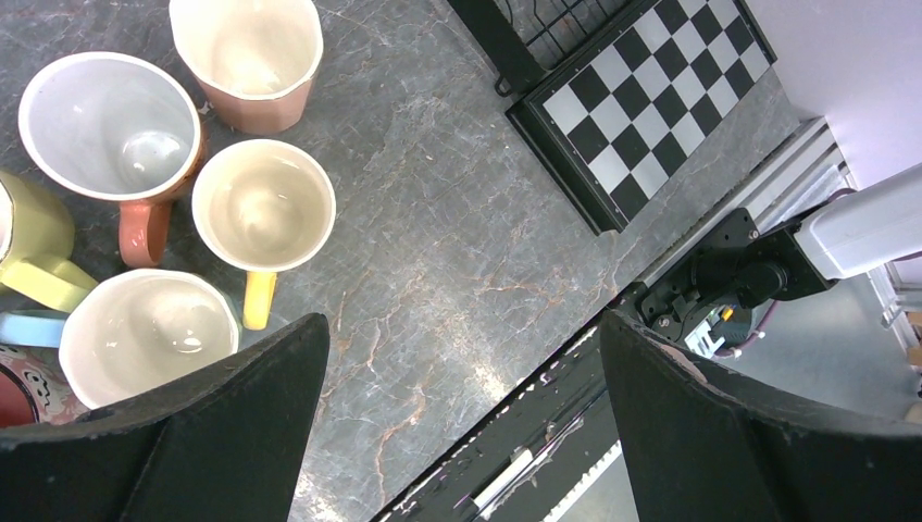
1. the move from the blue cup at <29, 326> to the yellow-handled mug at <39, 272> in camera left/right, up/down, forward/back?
0.1 inches right; 1.1 inches up; 0.1 inches forward.
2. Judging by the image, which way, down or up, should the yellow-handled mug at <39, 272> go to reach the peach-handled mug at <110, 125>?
Up.
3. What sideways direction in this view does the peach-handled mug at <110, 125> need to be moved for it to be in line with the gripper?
Right.
